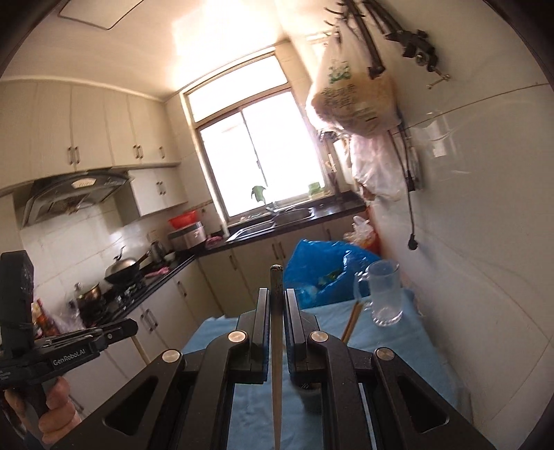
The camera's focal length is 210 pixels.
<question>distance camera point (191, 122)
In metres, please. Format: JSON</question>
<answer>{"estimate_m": 2.029}</answer>
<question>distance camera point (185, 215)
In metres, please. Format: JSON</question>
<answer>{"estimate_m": 2.060}</answer>
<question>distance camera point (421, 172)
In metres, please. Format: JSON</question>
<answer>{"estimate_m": 0.439}</answer>
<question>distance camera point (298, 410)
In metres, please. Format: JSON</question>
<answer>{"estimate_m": 0.315}</answer>
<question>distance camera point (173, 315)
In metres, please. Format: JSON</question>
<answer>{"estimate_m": 1.341}</answer>
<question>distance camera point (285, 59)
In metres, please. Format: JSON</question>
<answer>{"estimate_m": 1.619}</answer>
